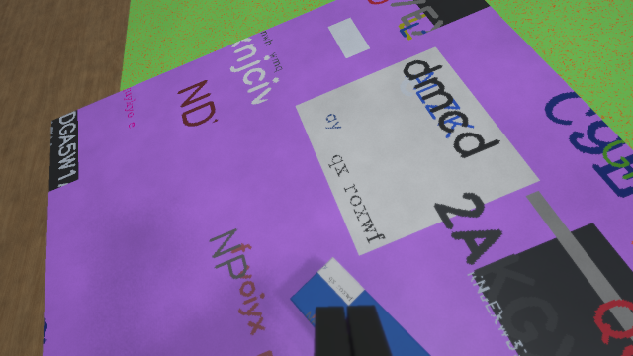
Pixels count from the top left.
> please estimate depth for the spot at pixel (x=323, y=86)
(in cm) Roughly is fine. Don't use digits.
Thirty centimetres.
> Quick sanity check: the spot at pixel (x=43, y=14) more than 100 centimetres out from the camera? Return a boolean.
True
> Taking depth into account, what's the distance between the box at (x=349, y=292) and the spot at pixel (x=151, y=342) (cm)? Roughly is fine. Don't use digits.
Twelve centimetres.
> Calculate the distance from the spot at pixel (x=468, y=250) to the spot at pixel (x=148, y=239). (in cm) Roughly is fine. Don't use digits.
Twenty centimetres.
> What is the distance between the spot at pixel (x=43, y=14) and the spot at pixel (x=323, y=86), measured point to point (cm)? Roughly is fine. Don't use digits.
Two hundred forty centimetres.
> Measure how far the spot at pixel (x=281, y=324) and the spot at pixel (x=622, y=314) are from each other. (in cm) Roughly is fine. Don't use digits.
Seventeen centimetres.
